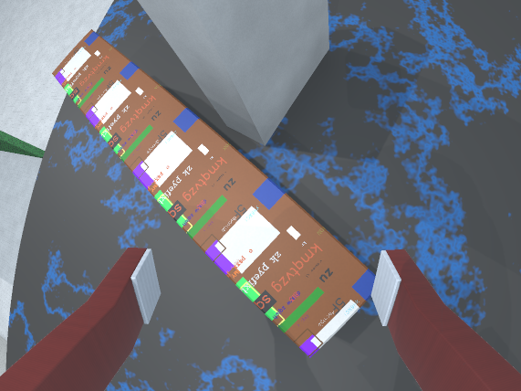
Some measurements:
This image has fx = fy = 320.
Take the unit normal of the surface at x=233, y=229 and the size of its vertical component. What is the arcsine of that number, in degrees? ~90°
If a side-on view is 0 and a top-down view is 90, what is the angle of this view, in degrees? ~73°
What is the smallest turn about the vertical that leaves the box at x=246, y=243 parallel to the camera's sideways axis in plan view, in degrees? ~44°
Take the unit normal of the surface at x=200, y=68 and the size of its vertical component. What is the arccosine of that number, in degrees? ~90°
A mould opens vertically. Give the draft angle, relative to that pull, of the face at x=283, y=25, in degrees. ~0°
